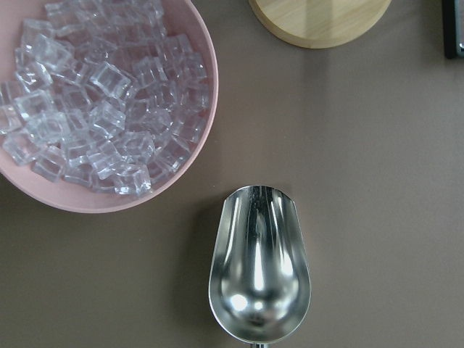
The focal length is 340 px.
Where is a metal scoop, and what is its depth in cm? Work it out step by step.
Position in the image: (259, 286)
Edges: (211, 266), (307, 266)
Size in pixels = 307 - 211 = 96 px
Actual size ≈ 9.3 cm
Depth = focal length * actual size / size in pixels = 340 * 9.3 / 96 = 32.9 cm
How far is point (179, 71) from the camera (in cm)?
29.5
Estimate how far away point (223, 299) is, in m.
0.33
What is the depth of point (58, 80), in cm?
30.0
